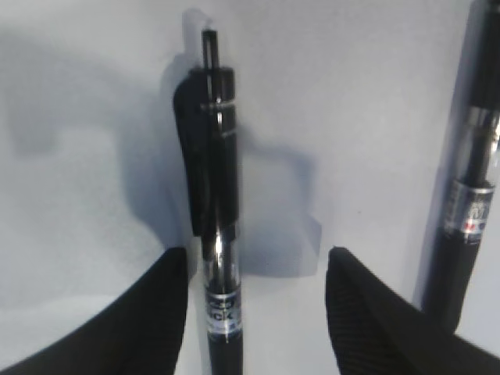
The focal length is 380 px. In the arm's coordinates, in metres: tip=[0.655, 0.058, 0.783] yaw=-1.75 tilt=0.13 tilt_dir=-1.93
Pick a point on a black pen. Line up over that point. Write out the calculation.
Black pen: pixel (216, 226)
Where the gripper would land: (254, 262)
Offset right in the image: about -0.013 m
Offset up in the image: about 0.020 m
Image right, in the arm's axes = (cos(yaw), sin(yaw)) = (cos(-1.75), sin(-1.75)) = (-0.178, -0.984)
Image up, in the arm's axes = (-sin(yaw), cos(yaw)) = (0.984, -0.178)
Move = offset right * image right + offset up * image up = -0.013 * (-0.178, -0.984) + 0.020 * (0.984, -0.178) = (0.022, 0.009) m
Goal = tip + move = (0.655, 0.058) + (0.022, 0.009) = (0.677, 0.067) m
Distance to move = sqrt(0.022^2 + 0.009^2) = 0.024 m
Lined up already (within 0.02 m)? 0.024 >= 0.02, so no
